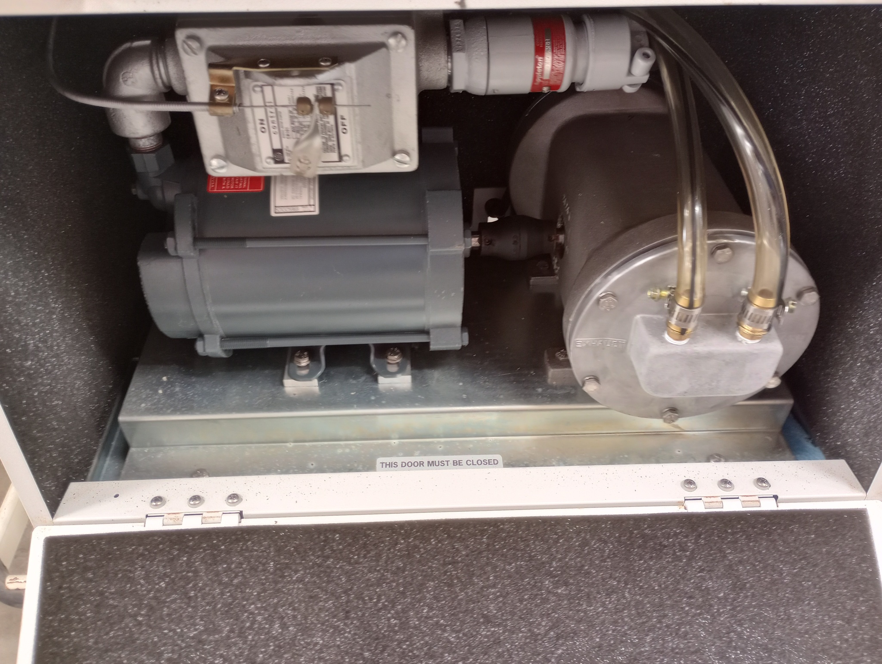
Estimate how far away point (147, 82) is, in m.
0.44
